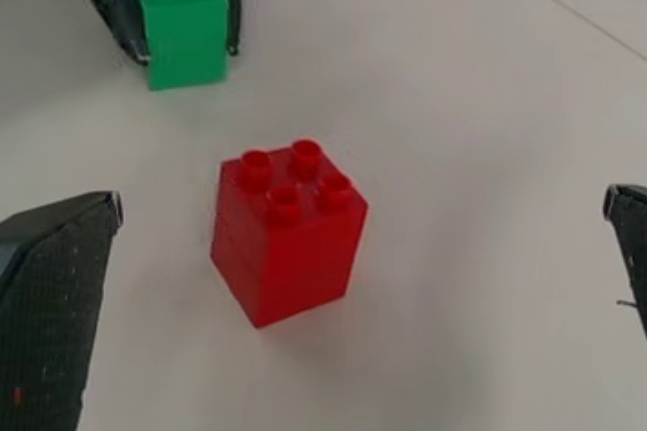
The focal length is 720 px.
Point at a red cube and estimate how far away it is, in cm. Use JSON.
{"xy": [291, 213], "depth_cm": 18.6}
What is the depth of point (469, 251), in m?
0.242
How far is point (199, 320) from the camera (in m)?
0.203
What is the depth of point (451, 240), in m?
0.245
